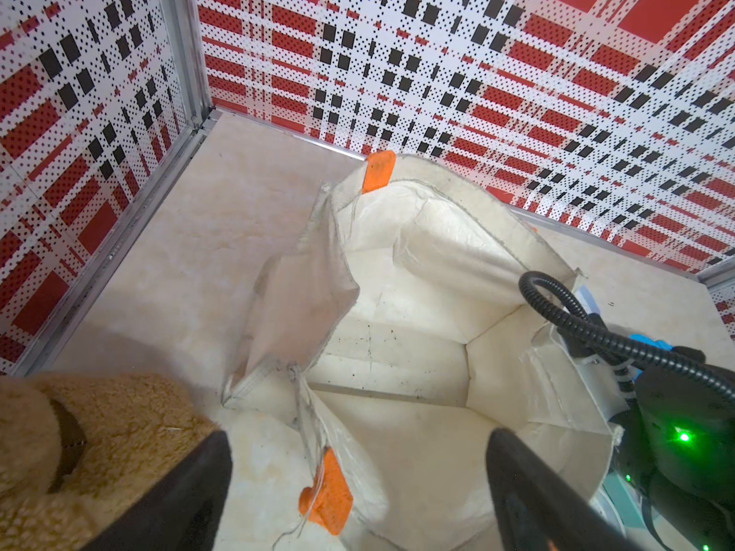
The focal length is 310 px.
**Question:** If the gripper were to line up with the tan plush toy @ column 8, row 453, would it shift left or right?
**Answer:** Left.

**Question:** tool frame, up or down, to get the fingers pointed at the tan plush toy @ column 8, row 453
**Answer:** Down.

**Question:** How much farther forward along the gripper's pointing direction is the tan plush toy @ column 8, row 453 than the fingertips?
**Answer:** 4.3 centimeters.

